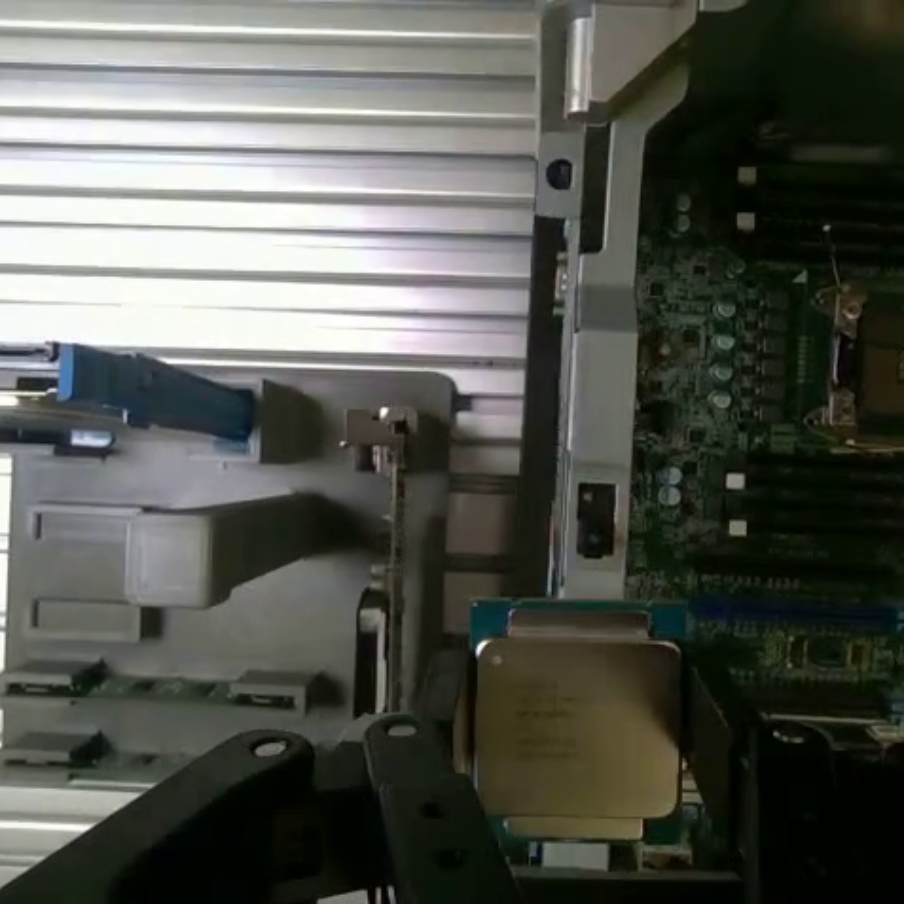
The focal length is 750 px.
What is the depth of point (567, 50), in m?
0.21
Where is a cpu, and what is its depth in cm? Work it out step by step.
Location: (578, 738)
Endpoints: (569, 838), (578, 601)
Span in pixels = sqrt((578 - 569)^2 + (838 - 601)^2) = 237 px
Actual span ≈ 4.4 cm
Depth = focal length * actual span / span in pixels = 750 * 4.4 / 237 = 13.9 cm
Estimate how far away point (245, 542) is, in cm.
25.6
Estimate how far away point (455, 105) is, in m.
0.37
